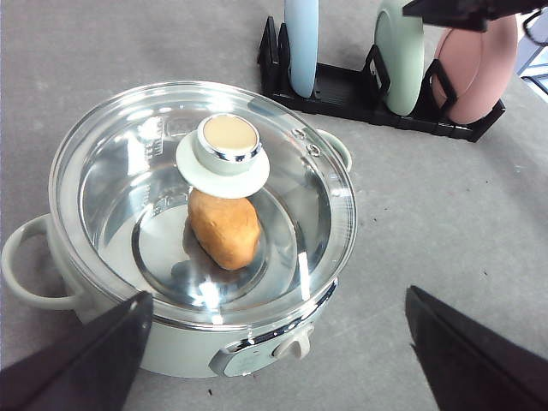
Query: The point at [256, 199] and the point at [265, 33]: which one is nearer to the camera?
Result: the point at [256, 199]
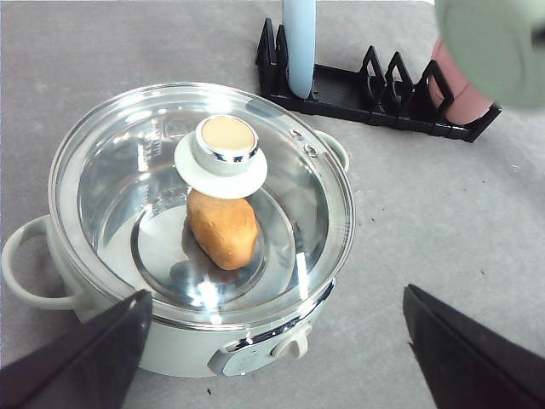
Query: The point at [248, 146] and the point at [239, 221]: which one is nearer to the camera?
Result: the point at [248, 146]
